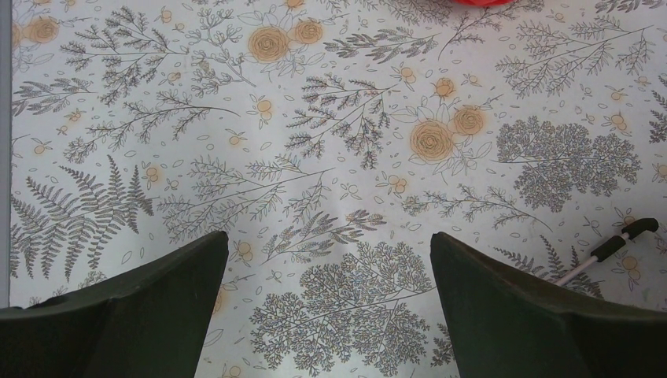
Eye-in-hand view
Question: please estimate depth for the spot at pixel (599, 265)
In millimetres, please. Just the number.
Answer: 287

Question: how far away is the spot at pixel (444, 279) from the camera in this shot
In millimetres, please. Just the number.
Answer: 131

Question: How far do you reckon the spot at pixel (444, 279) is from the spot at pixel (316, 155), in millimetres? Just the number.
Answer: 196

Question: the depth at the spot at pixel (543, 331), in millimetres? Just the number.
Answer: 69

